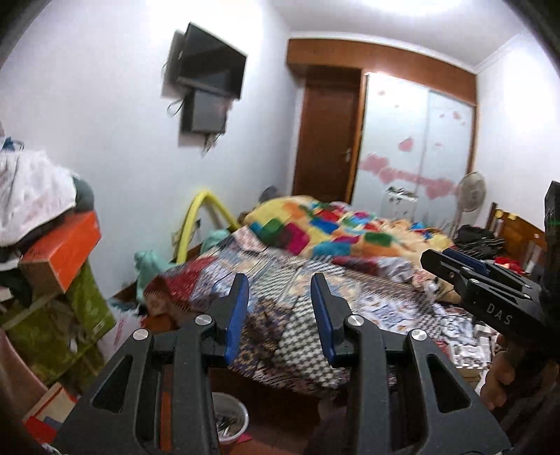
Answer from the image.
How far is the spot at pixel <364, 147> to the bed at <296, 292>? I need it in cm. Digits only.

216.7

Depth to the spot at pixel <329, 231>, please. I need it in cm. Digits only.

113.0

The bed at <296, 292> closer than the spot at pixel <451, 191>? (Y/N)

Y

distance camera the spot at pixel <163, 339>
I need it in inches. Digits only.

2.5

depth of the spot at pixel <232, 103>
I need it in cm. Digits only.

160.4

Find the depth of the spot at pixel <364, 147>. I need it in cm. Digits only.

227.9

